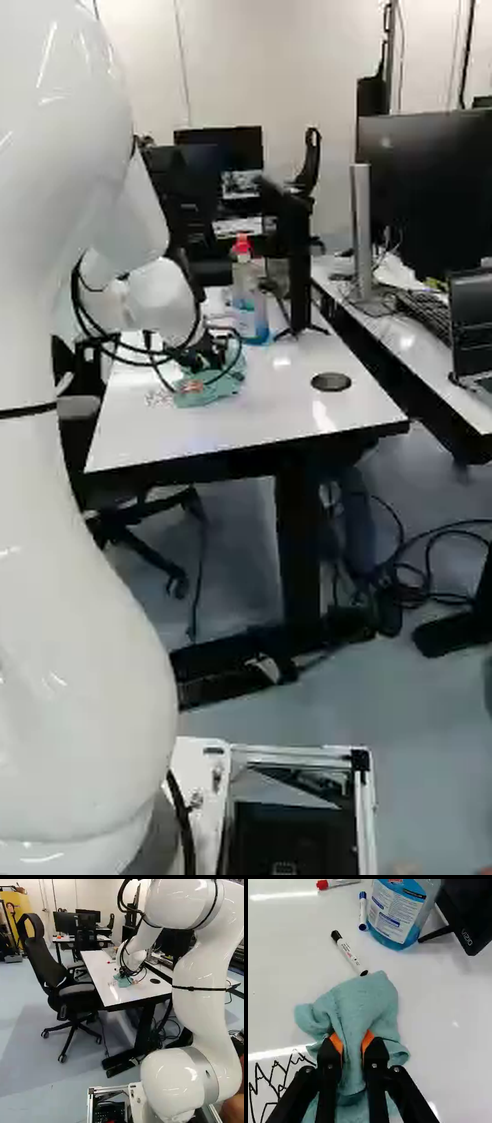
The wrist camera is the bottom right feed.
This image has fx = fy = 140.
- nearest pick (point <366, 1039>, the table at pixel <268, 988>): point <366, 1039>
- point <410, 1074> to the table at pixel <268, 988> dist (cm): 26.7
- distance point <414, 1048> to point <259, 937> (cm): 36.9
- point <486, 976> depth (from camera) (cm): 30.6
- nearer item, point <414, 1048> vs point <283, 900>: point <414, 1048>
